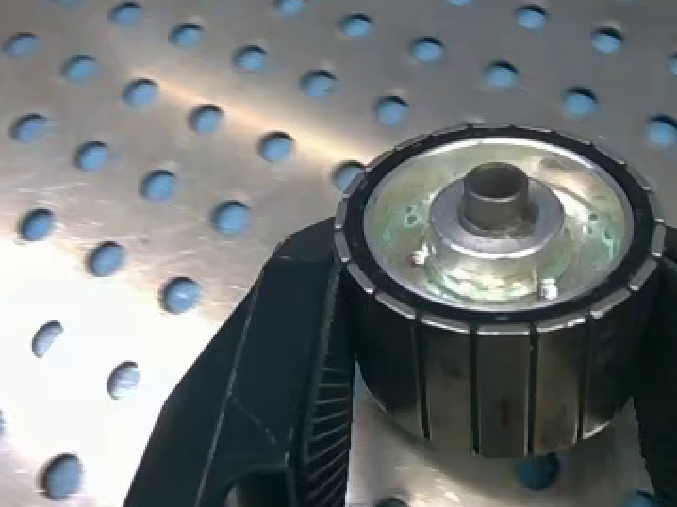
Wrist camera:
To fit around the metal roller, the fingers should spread 3.4 cm.
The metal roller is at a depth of 8.1 cm.
